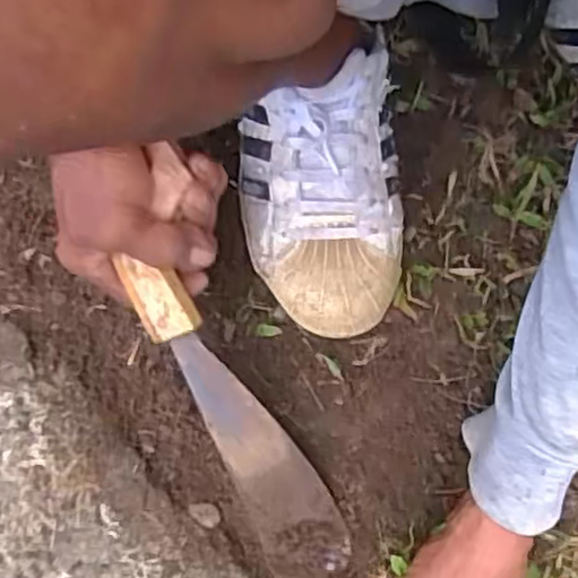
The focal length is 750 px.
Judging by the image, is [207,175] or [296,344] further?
[296,344]

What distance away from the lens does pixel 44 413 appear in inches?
20.33

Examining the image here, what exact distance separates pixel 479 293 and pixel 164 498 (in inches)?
9.79

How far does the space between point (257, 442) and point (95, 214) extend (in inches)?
6.69

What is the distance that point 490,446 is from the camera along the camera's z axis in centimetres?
39.4

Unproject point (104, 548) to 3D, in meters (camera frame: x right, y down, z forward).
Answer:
(-0.118, 0.168, 0.490)

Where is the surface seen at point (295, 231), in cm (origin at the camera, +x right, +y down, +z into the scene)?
(0.6, -3.7, 48.0)

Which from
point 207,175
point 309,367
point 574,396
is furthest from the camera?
point 309,367

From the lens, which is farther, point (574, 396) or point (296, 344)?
point (296, 344)

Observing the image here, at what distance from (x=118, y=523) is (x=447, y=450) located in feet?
0.724

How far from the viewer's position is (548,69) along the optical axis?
1.725 feet

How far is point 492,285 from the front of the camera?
496mm

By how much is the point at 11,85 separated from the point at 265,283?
1.197ft

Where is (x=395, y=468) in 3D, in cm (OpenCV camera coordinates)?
(7.1, 11.8, 48.0)

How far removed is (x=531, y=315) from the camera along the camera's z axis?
385 millimetres

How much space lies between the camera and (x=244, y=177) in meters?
0.503

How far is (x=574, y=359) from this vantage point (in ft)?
1.167

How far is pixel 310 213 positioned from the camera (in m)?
0.477

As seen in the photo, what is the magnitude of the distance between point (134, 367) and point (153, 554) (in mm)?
126

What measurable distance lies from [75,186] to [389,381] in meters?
0.234

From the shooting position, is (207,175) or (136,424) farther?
(136,424)

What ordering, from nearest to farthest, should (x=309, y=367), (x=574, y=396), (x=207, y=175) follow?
(x=574, y=396)
(x=207, y=175)
(x=309, y=367)

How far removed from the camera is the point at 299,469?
472 mm
